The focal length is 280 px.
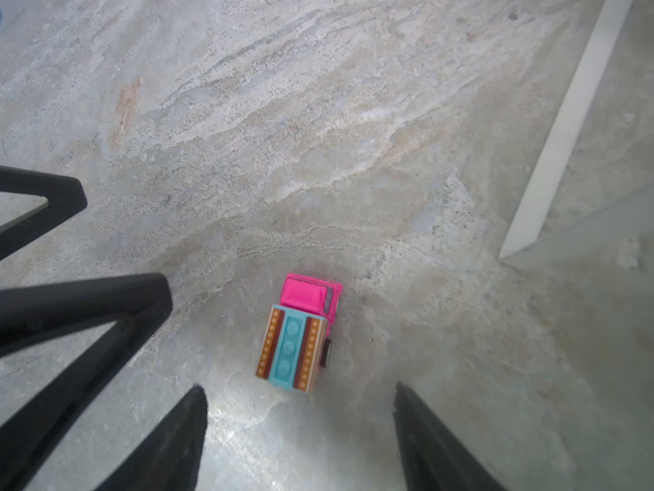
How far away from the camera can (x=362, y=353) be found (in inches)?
5.60

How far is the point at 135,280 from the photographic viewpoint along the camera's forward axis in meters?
0.07

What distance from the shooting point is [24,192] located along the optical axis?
111 mm

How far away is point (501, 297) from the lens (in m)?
0.14

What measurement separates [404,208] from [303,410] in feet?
0.37

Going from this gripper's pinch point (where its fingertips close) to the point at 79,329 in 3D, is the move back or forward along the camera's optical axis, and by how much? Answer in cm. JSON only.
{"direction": "back", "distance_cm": 3.3}

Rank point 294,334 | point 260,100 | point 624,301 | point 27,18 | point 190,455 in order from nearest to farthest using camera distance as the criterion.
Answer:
point 190,455
point 294,334
point 624,301
point 260,100
point 27,18

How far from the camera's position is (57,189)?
12.1 cm

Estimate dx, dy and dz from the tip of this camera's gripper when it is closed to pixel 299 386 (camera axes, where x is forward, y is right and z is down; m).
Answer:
(0.016, -0.001, 0.003)

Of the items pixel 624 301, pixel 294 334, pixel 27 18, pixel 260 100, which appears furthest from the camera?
pixel 27 18

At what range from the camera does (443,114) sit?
6.66 inches

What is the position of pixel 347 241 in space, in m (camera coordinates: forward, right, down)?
(0.157, 0.010, -0.002)

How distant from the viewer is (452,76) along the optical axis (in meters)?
0.17

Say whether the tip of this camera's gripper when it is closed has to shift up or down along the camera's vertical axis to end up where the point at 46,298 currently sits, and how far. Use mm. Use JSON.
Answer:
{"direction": "up", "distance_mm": 39}

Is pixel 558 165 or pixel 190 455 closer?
pixel 190 455

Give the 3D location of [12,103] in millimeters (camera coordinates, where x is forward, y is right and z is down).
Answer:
(217, -280, -119)

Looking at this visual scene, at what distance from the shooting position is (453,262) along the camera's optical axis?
0.15 m

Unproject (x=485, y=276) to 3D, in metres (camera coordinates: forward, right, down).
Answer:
(0.146, 0.078, 0.015)

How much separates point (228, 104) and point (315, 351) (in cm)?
16.7

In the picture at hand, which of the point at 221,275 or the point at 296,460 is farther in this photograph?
the point at 221,275

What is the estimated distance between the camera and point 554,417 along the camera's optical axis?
0.425 ft

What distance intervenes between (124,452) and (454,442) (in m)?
0.17

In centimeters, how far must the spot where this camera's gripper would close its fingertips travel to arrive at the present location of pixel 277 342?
2.7

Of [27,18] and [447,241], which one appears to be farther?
[27,18]

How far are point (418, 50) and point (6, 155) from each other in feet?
1.08

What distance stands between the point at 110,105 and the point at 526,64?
0.29 meters

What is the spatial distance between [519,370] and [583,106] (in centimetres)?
13.3
